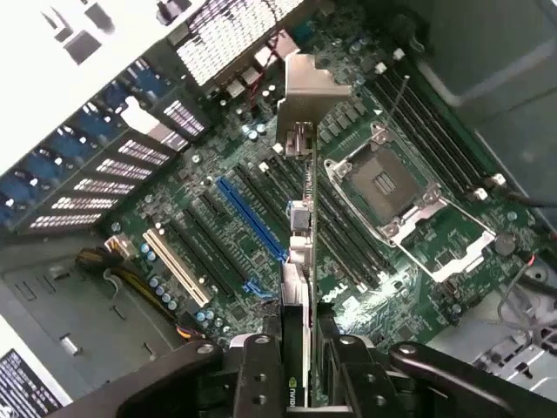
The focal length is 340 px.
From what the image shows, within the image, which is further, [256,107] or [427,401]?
[256,107]

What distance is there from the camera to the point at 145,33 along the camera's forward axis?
171mm

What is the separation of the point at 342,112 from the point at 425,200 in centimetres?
11.1

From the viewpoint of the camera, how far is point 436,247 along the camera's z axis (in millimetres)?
318

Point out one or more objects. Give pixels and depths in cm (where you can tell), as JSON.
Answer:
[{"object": "CPU socket", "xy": [383, 183], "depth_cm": 31.7}, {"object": "motherboard", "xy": [174, 218], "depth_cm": 32.3}, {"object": "gpu", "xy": [300, 235]}]

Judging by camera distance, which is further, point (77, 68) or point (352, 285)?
point (352, 285)

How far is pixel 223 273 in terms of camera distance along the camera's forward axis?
322mm

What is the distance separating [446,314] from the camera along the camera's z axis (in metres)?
0.32

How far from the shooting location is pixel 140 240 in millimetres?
324

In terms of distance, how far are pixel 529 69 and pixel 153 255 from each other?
32.3 centimetres

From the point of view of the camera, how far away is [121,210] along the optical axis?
32.4 cm

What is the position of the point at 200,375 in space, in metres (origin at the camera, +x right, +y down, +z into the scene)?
(-0.021, 0.045, 0.094)

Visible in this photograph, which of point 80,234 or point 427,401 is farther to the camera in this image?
point 80,234

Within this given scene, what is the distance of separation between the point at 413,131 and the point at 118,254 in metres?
0.28

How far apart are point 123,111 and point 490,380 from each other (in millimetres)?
224

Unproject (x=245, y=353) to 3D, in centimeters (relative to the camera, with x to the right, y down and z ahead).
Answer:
(-0.9, 4.0, 9.7)

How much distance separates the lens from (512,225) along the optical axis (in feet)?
1.04

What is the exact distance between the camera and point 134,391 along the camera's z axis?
0.08 metres
